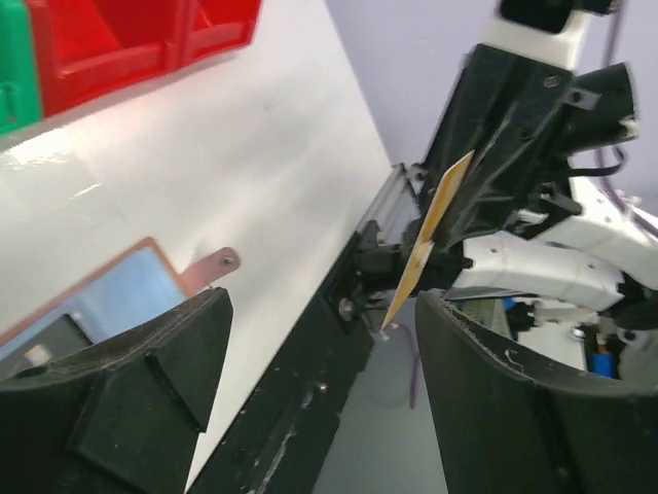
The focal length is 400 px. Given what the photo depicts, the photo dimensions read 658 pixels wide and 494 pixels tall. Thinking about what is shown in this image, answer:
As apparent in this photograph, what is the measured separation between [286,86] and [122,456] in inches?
19.41

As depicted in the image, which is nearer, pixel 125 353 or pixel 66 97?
pixel 125 353

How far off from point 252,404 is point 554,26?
1.181ft

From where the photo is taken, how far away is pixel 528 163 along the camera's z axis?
22.9 cm

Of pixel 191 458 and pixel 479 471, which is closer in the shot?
pixel 479 471

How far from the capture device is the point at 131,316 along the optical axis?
0.281 metres

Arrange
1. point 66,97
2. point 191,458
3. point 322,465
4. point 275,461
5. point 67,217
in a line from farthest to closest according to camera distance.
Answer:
point 322,465, point 275,461, point 67,217, point 66,97, point 191,458

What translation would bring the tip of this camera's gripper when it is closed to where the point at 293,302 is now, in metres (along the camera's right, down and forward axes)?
(-0.038, 0.043, 0.297)

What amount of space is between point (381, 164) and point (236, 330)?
1.494 feet

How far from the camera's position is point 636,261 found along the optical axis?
1.262 ft

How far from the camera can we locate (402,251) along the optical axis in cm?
51.9

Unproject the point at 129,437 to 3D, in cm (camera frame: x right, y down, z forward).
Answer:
(-4.0, 3.7, 7.8)

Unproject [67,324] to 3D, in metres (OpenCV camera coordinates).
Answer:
(-0.163, 0.047, 0.247)

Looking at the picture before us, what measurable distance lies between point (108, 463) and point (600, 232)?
40.5cm

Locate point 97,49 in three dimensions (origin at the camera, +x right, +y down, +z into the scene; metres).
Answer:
(-0.174, -0.147, 0.297)

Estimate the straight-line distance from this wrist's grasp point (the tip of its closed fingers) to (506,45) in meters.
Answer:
0.178

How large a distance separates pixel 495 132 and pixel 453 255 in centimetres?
25.9

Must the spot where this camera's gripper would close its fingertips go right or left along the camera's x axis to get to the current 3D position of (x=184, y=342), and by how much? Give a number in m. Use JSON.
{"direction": "left", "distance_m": 0.034}

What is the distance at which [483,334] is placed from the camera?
0.097 meters

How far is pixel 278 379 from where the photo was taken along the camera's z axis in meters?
0.403

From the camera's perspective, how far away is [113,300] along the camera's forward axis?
0.274 m

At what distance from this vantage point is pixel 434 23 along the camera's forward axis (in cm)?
64.3

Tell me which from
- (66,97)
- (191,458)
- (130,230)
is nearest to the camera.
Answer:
(191,458)

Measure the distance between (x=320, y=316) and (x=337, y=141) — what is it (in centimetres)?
26.4

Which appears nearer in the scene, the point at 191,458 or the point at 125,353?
the point at 125,353

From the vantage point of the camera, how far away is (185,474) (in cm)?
10.7

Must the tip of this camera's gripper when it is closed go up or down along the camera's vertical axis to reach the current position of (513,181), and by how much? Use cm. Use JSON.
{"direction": "up", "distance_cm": 5.5}
